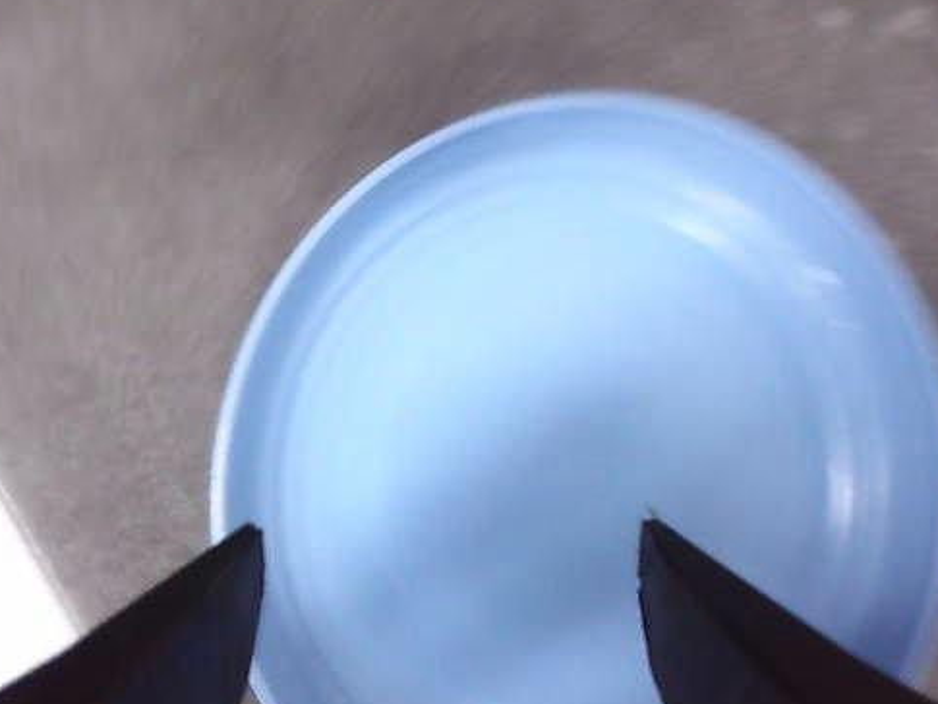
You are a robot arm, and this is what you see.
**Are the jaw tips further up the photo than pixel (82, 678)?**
Yes.

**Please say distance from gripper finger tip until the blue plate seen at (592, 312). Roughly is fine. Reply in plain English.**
The blue plate is 0.13m away.

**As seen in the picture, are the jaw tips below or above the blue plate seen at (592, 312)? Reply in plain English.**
In the picture, the jaw tips are below the blue plate seen at (592, 312).

